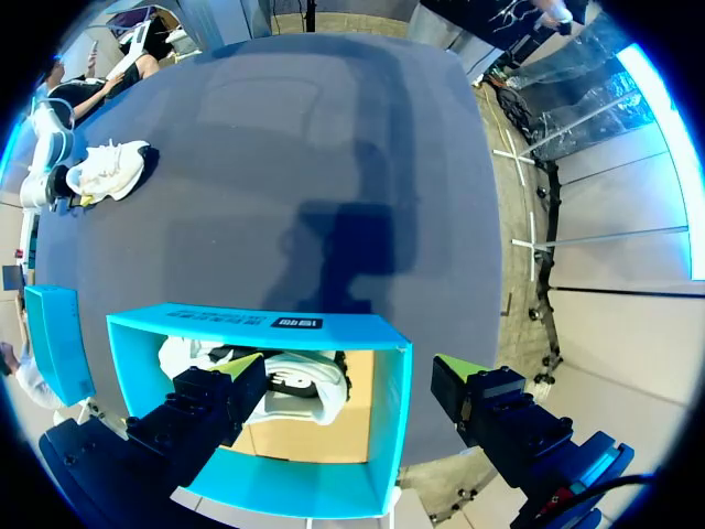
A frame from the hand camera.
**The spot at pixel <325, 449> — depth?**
roughly 32.1 cm

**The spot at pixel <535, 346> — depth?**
roughly 120.5 cm

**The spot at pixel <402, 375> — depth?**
roughly 20.0 cm

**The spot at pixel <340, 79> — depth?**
roughly 34.1 cm

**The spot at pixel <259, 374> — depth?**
roughly 9.6 cm

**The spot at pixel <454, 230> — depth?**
roughly 35.3 cm

